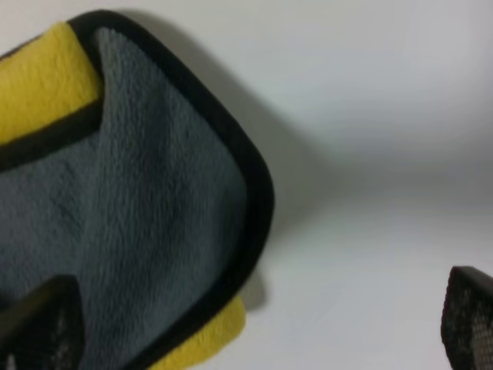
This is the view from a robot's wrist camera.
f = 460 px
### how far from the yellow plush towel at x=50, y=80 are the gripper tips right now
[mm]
approx. 118 millimetres

